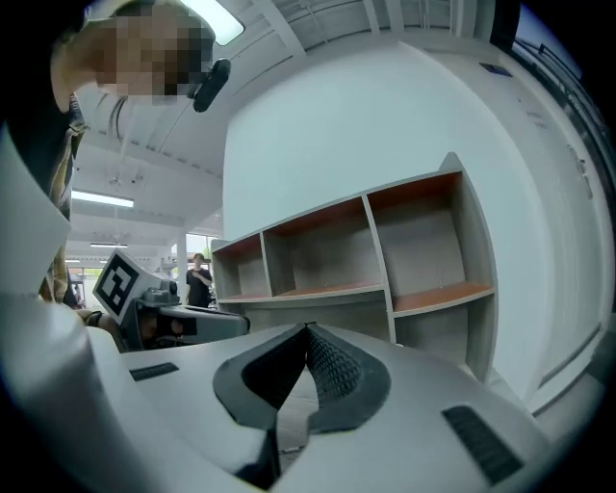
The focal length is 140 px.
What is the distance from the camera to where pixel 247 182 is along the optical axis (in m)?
0.667

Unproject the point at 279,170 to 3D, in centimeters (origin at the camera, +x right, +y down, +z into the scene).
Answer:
(-12.2, -34.9, 58.0)

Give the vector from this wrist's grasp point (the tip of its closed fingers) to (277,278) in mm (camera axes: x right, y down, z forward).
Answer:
(-87, 37, 339)

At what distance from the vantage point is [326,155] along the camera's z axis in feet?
1.604

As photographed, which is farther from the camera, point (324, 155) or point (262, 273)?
point (262, 273)

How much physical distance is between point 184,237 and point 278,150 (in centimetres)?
390.4

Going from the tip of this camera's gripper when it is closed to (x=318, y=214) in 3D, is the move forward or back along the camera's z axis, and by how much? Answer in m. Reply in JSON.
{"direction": "forward", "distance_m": 0.273}

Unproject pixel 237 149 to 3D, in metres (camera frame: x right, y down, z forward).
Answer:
(-0.439, -0.629, 0.742)

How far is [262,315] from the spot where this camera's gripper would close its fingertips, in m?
0.574

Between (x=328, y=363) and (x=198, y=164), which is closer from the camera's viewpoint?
(x=328, y=363)

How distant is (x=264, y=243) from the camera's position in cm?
42.6

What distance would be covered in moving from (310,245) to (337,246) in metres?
0.097

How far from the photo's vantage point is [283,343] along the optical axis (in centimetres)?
7.5

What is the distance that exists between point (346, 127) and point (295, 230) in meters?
0.461

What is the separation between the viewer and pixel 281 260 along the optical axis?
486 millimetres

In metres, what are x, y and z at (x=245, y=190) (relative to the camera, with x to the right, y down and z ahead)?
(-0.312, -0.305, 0.668)

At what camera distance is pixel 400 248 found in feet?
1.249

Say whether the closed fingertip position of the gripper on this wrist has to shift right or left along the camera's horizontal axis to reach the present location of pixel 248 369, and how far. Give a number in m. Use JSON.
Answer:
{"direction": "left", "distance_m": 0.018}

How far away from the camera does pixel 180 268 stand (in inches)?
112.46

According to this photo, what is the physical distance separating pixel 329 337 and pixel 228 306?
629mm

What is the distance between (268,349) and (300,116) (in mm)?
856

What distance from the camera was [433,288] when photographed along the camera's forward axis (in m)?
0.331

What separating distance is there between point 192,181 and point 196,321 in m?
2.672

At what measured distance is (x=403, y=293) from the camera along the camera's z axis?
368 millimetres

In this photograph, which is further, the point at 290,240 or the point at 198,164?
the point at 198,164

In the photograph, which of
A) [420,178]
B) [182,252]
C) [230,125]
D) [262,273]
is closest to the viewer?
[420,178]

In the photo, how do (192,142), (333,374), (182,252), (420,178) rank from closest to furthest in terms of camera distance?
(333,374), (420,178), (192,142), (182,252)
